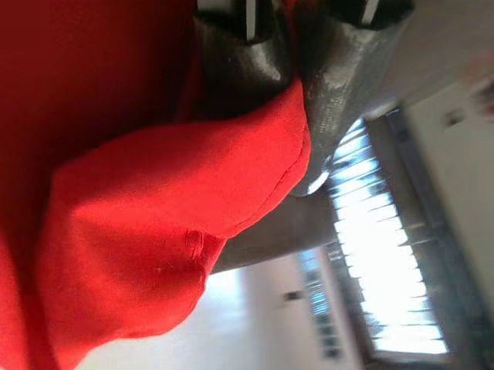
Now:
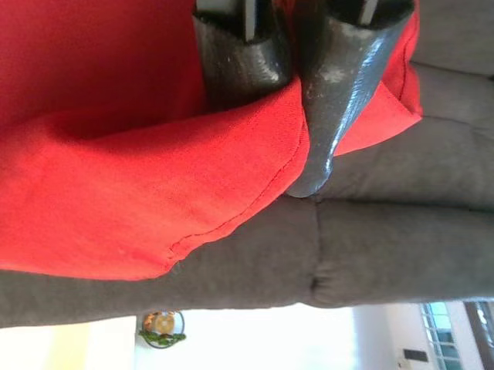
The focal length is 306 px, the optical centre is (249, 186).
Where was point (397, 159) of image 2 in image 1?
hidden
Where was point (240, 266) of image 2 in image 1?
hidden
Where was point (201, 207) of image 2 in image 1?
moved
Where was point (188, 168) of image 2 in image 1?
moved
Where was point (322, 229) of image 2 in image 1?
hidden
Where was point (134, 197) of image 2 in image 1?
moved
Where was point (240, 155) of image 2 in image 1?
moved
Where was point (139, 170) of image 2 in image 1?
moved
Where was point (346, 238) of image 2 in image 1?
hidden
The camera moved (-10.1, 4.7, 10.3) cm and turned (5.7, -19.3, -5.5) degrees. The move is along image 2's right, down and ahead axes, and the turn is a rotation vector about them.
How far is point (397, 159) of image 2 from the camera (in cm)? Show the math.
Same point in image 1: hidden, so can't triangulate
Estimated depth ≈ 65.8 cm
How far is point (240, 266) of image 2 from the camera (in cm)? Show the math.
Same point in image 1: hidden, so can't triangulate
Estimated depth ≈ 50.9 cm
